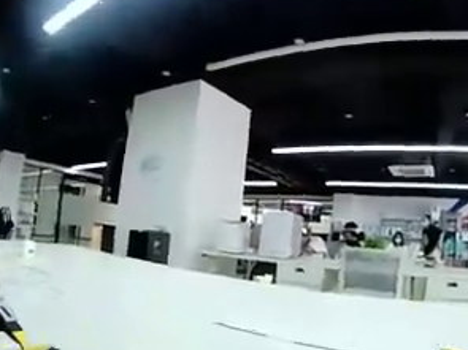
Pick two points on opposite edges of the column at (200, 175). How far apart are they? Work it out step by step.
Actual span ≈ 145.0 cm
Edges: (124, 164), (244, 182)
Span in pixels = √((244 − 124)² + (182 − 164)²) = 121 px
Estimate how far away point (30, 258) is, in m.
1.123
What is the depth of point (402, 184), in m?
5.445
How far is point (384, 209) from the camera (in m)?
5.486
